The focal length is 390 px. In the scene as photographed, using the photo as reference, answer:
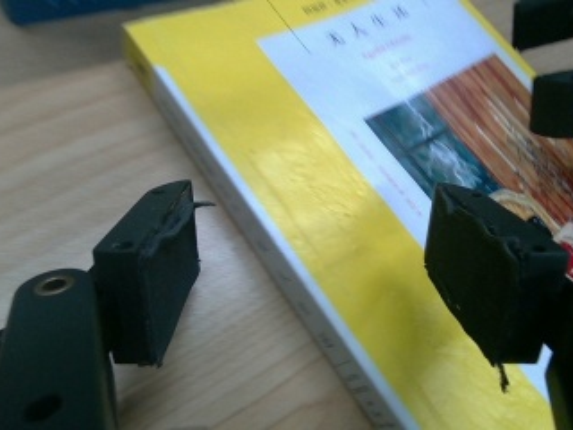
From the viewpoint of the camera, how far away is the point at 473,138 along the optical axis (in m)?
0.148

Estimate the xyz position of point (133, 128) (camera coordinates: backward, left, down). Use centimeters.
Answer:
(-13.0, 5.1, -2.9)

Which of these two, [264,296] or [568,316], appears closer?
[568,316]

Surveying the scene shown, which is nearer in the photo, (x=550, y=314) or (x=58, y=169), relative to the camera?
(x=550, y=314)

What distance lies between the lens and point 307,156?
125 millimetres

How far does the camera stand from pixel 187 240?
85 mm

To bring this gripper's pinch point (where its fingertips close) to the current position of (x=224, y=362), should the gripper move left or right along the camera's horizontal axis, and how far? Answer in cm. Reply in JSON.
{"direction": "left", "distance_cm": 2.2}

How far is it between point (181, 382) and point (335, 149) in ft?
0.274

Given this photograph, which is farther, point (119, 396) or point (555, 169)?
point (555, 169)

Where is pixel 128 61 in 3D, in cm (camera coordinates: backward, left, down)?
(-14.0, 5.7, -5.5)

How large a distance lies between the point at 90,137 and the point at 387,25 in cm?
12.5

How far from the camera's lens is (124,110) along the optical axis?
0.434 ft

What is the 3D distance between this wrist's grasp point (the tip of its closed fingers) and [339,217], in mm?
16

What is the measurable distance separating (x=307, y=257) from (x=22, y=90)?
0.349 ft

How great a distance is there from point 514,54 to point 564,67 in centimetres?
9.2

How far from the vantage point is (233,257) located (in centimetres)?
11.9

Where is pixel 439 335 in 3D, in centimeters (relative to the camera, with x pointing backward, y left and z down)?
(-10.9, -4.3, 3.4)

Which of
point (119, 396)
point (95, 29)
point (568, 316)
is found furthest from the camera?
point (95, 29)

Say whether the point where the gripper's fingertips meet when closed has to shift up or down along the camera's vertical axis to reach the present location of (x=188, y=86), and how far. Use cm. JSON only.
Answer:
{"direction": "up", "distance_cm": 3.7}

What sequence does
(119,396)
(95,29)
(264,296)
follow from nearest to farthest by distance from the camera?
1. (119,396)
2. (264,296)
3. (95,29)

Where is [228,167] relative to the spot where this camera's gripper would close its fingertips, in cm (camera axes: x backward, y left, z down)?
(-0.8, 2.2, -0.9)

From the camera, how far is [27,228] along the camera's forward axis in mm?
106

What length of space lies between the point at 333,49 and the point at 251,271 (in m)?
0.092

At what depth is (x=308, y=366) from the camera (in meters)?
0.110

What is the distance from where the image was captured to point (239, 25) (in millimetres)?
144

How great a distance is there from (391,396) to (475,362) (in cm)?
2.9

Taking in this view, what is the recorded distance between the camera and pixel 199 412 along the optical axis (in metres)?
0.097
